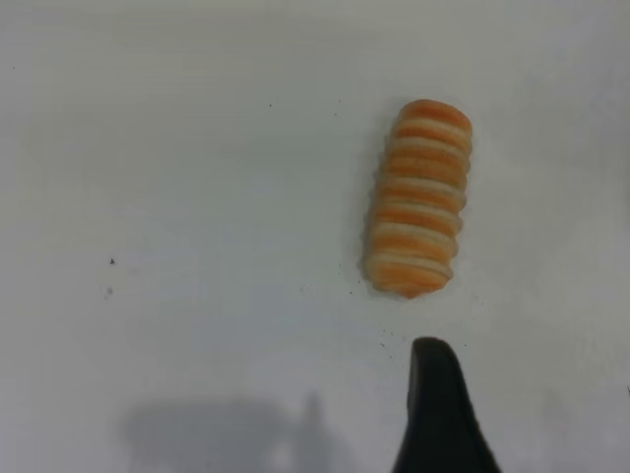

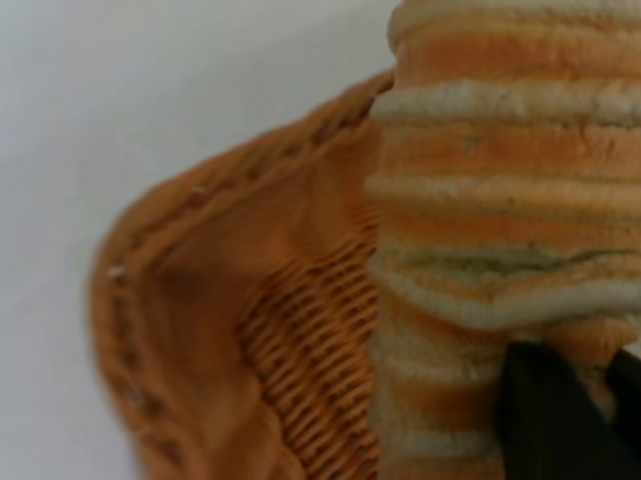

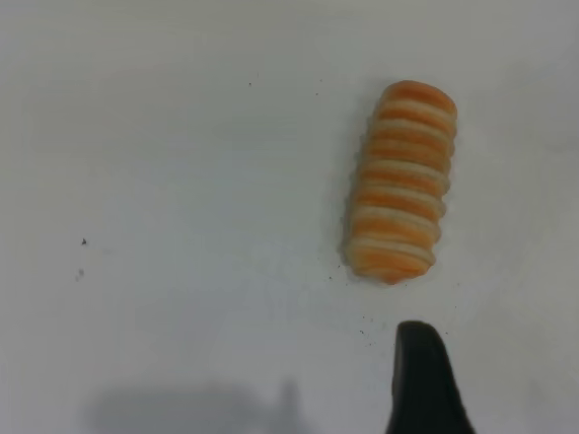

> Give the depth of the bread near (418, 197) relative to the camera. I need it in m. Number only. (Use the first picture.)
0.415
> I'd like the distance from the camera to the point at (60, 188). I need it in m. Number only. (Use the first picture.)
0.423
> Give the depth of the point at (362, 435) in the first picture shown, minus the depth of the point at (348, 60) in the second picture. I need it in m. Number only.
0.112
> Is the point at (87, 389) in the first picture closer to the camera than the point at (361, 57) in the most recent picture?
yes
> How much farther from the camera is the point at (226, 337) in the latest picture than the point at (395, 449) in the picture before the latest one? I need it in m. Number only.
0.298
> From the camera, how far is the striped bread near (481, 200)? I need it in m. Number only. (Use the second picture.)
0.100
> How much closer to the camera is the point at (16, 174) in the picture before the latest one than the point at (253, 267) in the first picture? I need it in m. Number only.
0.170
